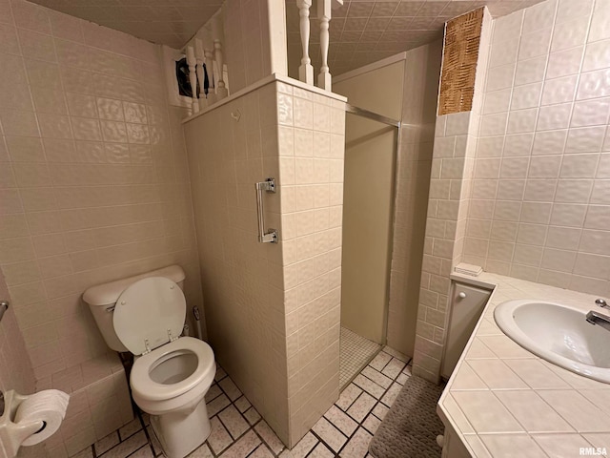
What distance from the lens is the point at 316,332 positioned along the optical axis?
1.30 metres

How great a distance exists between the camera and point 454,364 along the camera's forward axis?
156 centimetres

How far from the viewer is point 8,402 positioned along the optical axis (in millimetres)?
691

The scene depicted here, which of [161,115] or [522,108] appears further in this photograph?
[161,115]

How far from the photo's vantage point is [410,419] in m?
1.39

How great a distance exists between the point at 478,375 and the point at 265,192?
0.99 metres

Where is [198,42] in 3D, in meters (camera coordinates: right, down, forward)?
(-0.63, -1.10, 1.42)

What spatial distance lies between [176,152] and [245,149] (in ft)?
2.57

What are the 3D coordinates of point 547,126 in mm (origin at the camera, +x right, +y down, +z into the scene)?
(1184, -500, 1174)

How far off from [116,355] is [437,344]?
6.65 ft

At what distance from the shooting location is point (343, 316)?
90.3 inches

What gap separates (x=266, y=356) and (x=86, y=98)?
5.49 ft

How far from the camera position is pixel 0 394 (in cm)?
73

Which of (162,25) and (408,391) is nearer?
(162,25)

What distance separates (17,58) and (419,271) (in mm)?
2475

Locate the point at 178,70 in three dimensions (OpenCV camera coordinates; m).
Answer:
(-0.82, -1.03, 1.56)

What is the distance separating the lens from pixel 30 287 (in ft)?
4.04

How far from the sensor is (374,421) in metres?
1.41

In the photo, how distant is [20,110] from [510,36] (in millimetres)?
2410

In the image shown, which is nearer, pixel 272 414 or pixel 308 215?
pixel 308 215

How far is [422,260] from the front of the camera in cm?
159
